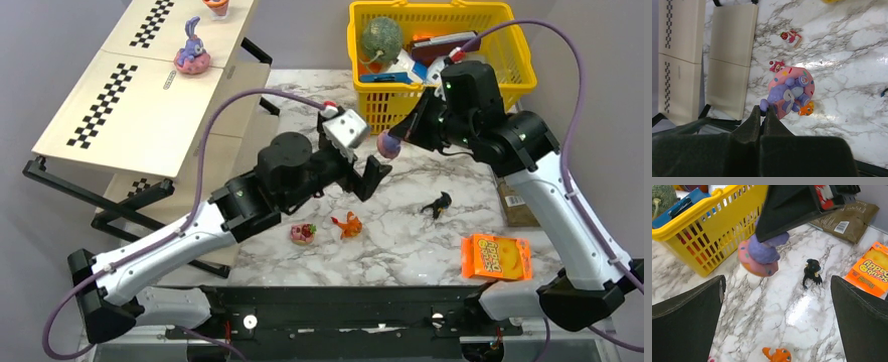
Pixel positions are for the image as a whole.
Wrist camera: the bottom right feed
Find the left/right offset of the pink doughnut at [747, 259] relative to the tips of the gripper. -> left 4.0 cm
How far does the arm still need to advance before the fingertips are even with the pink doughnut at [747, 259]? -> ~6.3 cm
